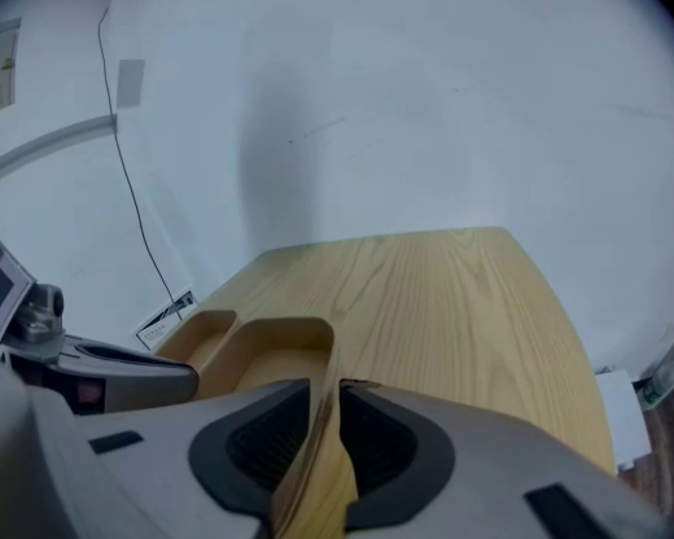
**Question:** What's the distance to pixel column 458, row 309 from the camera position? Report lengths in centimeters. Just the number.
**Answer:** 18.9

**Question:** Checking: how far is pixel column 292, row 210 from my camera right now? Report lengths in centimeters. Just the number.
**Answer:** 46.6

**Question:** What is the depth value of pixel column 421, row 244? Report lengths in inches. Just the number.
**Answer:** 13.2

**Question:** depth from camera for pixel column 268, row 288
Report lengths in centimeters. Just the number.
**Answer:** 35.3

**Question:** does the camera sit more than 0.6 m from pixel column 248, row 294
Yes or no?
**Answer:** No.

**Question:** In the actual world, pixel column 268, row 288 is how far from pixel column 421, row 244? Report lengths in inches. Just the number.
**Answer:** 11.4

